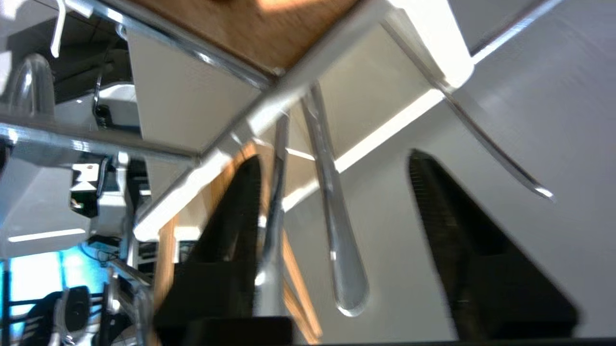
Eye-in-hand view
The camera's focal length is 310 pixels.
> Please compute the straight-line distance between point [404, 313] and point [386, 307]. Use cm. Digits only.
3.3
> Say the depth of point [404, 313]. Use cm. Digits only.
49.7
> How far is point [386, 307] from me, looking through this camera in cm? Digits only.
49.4
